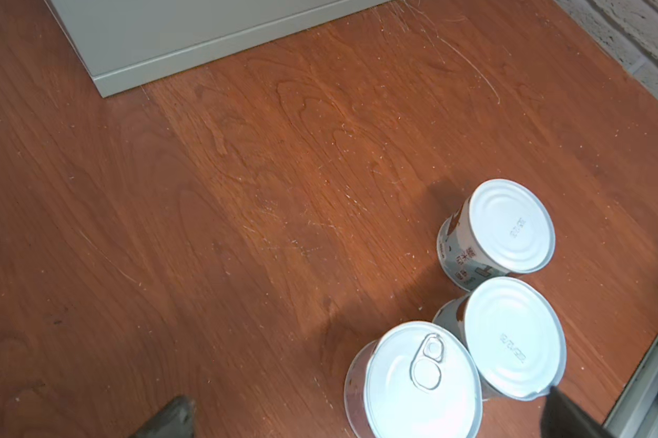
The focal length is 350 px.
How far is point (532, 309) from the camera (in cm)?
25.2
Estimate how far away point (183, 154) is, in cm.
30.4
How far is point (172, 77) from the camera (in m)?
0.333
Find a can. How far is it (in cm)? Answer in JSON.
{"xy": [499, 238], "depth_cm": 27.2}
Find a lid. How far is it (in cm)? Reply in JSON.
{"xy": [422, 383], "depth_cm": 21.4}
